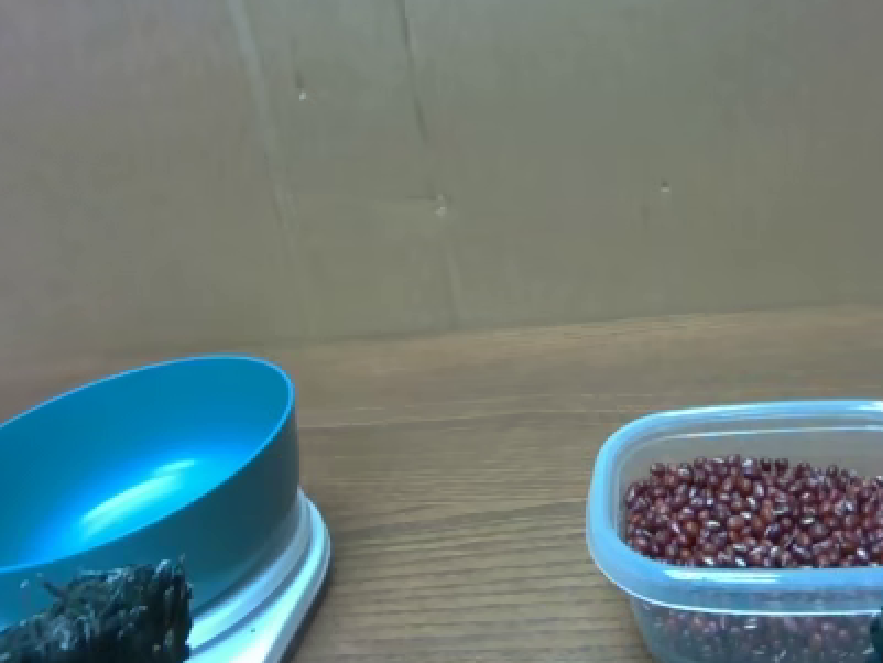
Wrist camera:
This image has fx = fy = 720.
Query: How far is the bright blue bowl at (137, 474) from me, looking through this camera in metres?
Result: 0.397
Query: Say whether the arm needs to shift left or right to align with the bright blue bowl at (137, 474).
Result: left
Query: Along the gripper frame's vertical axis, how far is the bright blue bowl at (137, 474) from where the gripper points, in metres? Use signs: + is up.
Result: -0.163
